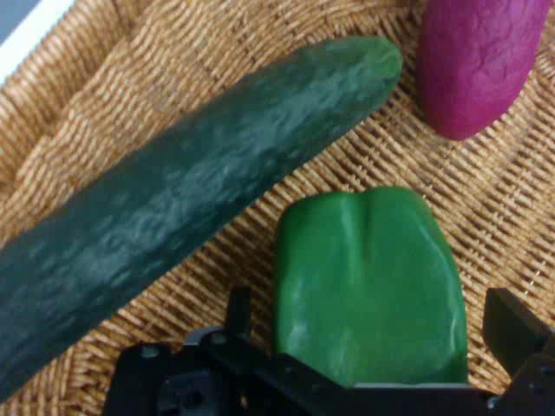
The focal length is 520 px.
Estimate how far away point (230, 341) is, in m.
0.128
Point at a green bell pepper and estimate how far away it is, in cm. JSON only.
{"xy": [368, 277], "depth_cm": 16.0}
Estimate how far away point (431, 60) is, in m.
0.205
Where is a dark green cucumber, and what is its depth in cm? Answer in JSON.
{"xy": [190, 204], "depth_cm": 15.5}
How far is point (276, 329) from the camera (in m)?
0.157
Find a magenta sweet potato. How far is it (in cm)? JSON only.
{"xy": [476, 65], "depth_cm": 19.6}
